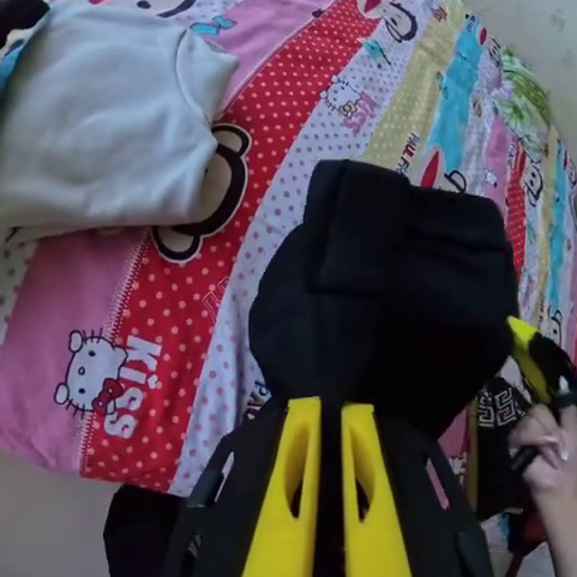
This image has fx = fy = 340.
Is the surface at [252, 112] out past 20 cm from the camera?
yes
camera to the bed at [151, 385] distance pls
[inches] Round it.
14 in
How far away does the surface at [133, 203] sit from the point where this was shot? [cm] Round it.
33 cm
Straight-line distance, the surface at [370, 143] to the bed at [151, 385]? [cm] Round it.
50 cm
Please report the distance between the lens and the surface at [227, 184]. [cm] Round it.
44 cm
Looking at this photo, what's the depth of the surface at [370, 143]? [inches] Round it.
22 in
